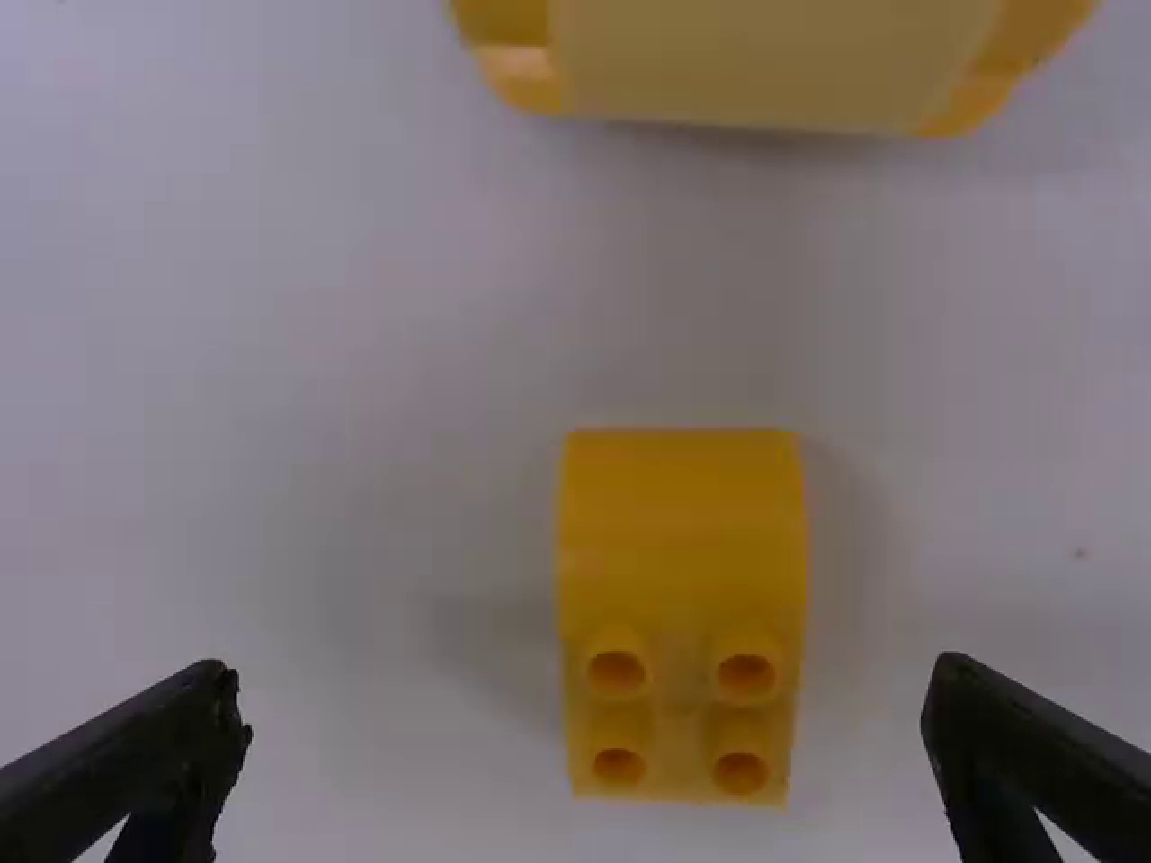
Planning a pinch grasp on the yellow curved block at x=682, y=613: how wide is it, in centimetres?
The real width of the yellow curved block at x=682, y=613 is roughly 3.0 cm.

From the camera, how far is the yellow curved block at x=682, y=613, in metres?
The yellow curved block at x=682, y=613 appears at a camera distance of 0.085 m.

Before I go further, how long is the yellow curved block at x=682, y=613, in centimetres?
Lengthwise, the yellow curved block at x=682, y=613 comes in at around 5.1 cm.

